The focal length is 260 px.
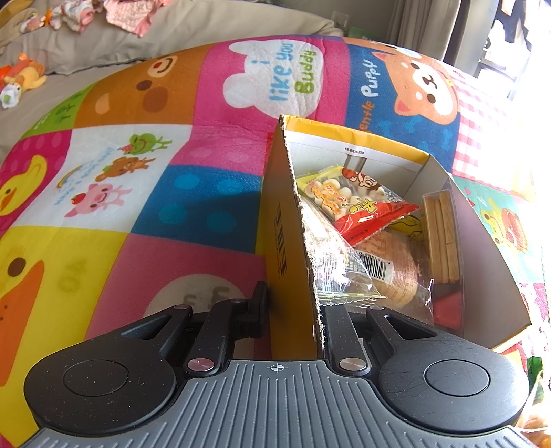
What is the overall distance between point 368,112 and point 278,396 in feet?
1.158

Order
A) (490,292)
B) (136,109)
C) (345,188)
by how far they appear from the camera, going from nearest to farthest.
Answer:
1. (490,292)
2. (345,188)
3. (136,109)

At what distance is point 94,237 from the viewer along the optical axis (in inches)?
6.68

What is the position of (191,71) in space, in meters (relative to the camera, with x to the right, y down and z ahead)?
(-0.116, -0.210, 0.284)

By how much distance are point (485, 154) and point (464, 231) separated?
0.329 metres

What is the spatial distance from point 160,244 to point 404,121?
1.142 feet

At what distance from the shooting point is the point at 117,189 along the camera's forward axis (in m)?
0.216

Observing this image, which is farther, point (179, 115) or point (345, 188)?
point (179, 115)

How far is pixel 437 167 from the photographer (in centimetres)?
20.2

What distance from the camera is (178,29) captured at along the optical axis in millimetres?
679

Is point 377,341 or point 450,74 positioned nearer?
point 377,341

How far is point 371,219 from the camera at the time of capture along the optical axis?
0.172 m

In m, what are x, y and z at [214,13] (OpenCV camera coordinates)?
(-0.229, -0.769, 0.663)

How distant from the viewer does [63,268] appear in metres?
0.144

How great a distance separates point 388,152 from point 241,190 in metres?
0.138

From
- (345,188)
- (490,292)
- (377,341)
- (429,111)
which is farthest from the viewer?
(429,111)

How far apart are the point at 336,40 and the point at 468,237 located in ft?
1.172

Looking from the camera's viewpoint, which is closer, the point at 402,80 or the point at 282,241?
the point at 282,241

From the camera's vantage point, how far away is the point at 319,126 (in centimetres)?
19.2

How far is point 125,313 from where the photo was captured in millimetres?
134

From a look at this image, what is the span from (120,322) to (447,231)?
0.240 meters

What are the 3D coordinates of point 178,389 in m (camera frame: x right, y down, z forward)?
(-0.024, 0.039, 0.050)

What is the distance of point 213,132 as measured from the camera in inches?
11.95
